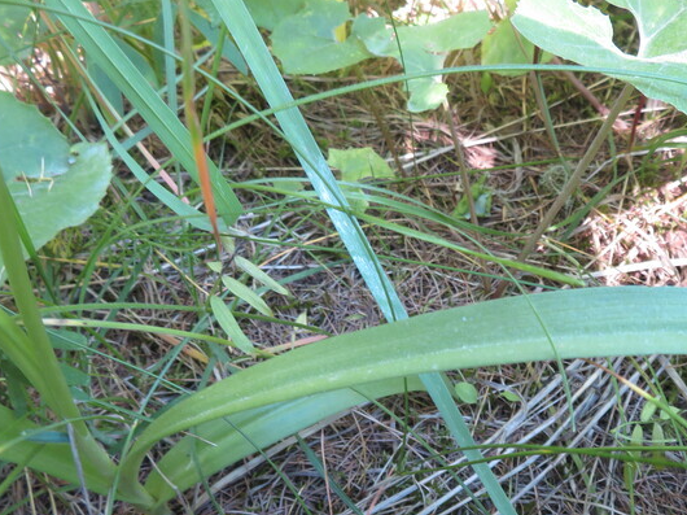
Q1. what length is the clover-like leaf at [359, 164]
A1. 24 millimetres

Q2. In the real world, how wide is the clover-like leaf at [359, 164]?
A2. 12 millimetres

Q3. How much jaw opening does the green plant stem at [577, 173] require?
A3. 4 millimetres

